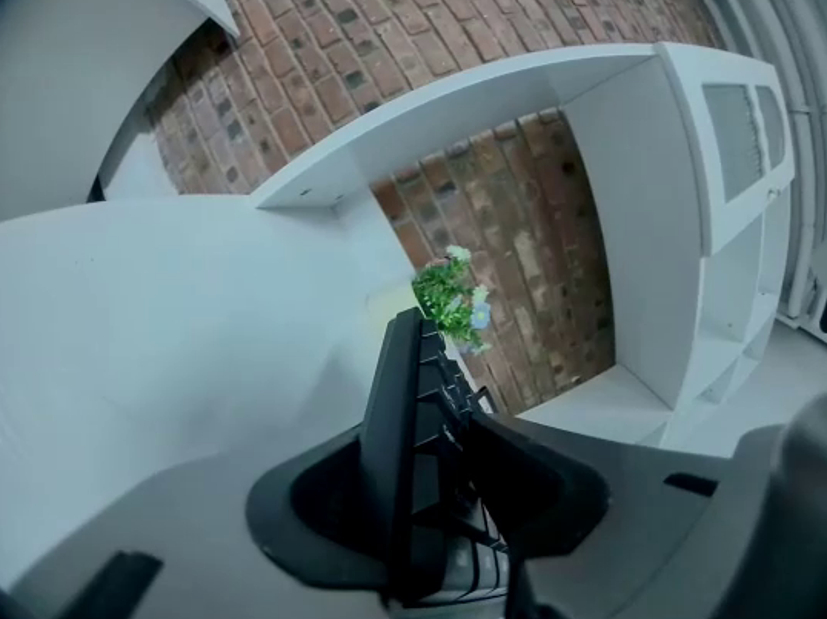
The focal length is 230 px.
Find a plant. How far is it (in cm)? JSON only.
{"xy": [458, 307], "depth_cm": 32.0}
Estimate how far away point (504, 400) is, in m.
0.69
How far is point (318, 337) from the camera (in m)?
0.21
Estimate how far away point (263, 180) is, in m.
0.42
